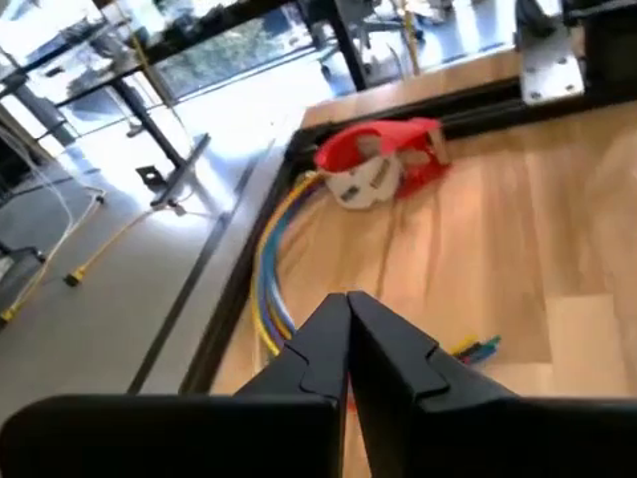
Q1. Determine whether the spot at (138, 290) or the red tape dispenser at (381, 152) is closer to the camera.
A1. The red tape dispenser at (381, 152)

